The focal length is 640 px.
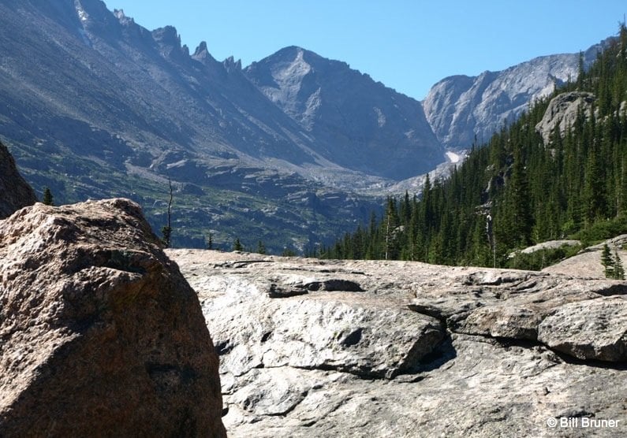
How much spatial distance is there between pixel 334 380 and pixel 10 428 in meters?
6.88

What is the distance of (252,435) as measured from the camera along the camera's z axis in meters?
11.7

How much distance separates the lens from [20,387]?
7.69 meters

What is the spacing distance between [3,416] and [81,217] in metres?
3.23

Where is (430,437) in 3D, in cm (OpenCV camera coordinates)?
(194, 363, 1062)

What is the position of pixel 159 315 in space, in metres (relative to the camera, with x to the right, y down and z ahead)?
(-2.17, 1.37, 9.04)

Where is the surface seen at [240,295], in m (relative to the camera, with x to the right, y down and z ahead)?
(-1.85, 1.94, 16.33)

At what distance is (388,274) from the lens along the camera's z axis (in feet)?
59.5

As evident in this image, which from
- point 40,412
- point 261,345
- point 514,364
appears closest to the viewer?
point 40,412

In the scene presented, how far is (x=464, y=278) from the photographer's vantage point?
656 inches

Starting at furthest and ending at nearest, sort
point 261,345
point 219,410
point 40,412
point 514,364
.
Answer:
point 261,345, point 514,364, point 219,410, point 40,412

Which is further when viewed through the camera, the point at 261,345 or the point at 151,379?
the point at 261,345

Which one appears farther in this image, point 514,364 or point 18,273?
point 514,364

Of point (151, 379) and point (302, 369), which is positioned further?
point (302, 369)

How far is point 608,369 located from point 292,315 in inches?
266

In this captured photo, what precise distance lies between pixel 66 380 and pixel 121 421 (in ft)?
2.88

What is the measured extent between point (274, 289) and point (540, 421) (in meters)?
7.74

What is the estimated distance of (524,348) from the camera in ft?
40.7

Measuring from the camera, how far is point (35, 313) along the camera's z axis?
8352 millimetres

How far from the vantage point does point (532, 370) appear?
11789 millimetres

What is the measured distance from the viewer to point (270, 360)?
46.4 feet

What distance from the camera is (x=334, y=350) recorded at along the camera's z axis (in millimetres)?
13578

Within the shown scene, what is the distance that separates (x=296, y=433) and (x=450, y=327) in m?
4.13
